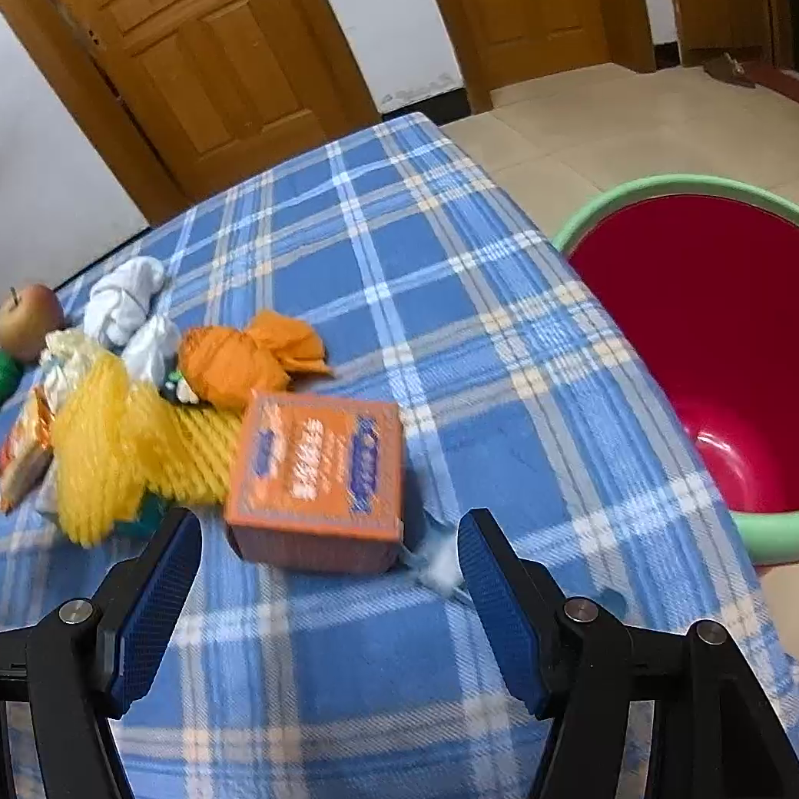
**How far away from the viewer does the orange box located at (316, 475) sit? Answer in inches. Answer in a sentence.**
The orange box located at (316, 475) sits 5.6 inches from the camera.

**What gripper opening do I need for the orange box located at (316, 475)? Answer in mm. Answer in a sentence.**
The orange box located at (316, 475) is approximately 52 millimeters in width.

